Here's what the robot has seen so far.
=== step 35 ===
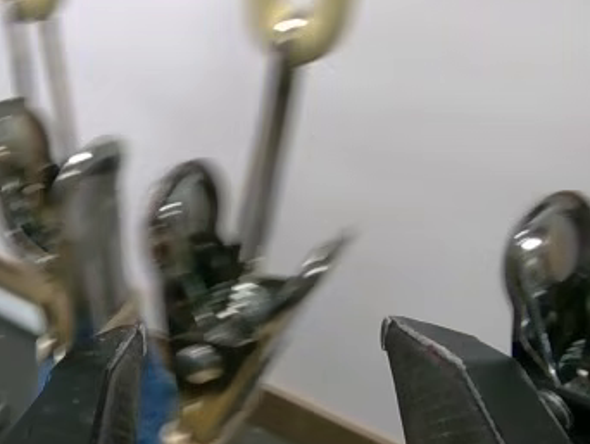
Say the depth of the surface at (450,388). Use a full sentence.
The distance between the lens and the surface at (450,388) is 0.082m.

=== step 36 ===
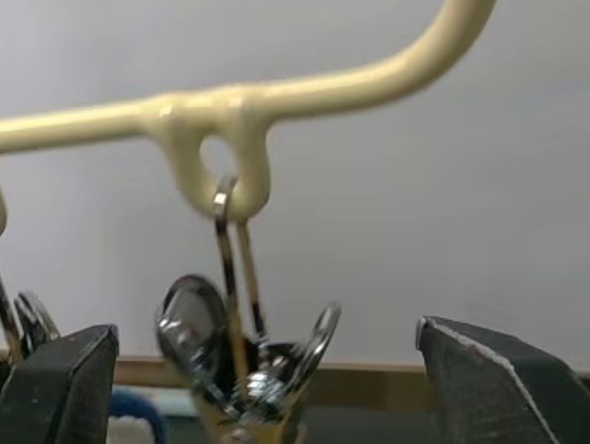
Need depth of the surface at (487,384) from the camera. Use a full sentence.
From the viewpoint of this photo, the surface at (487,384) is 0.086m away.

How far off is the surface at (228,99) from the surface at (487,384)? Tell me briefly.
Straight-line distance, the surface at (487,384) to the surface at (228,99): 0.104m.

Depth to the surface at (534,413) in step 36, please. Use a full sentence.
From where the picture was taken, the surface at (534,413) in step 36 is about 0.074m away.

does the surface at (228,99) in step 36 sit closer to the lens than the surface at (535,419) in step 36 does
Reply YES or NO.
NO.

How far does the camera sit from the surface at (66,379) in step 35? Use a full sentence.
As far as I can tell, the surface at (66,379) in step 35 is 0.077m from the camera.

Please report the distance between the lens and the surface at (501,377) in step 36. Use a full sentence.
The photo places the surface at (501,377) in step 36 at a depth of 0.082m.

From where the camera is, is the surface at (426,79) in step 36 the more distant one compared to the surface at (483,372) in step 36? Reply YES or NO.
YES.

